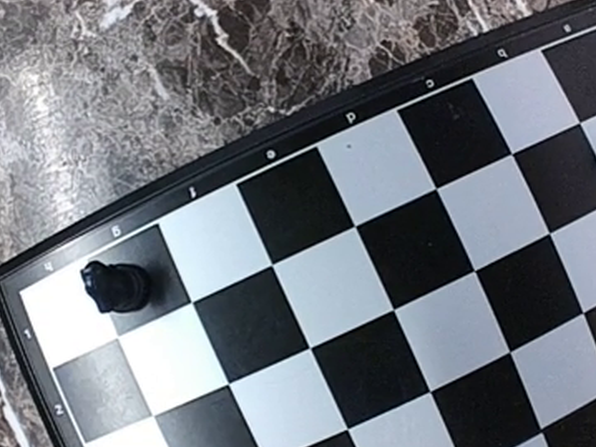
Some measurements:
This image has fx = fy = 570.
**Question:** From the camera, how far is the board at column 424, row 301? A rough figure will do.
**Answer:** 19 cm

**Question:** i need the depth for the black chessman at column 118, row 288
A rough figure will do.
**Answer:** 18 cm

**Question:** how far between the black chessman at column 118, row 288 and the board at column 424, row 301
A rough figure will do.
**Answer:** 10 cm

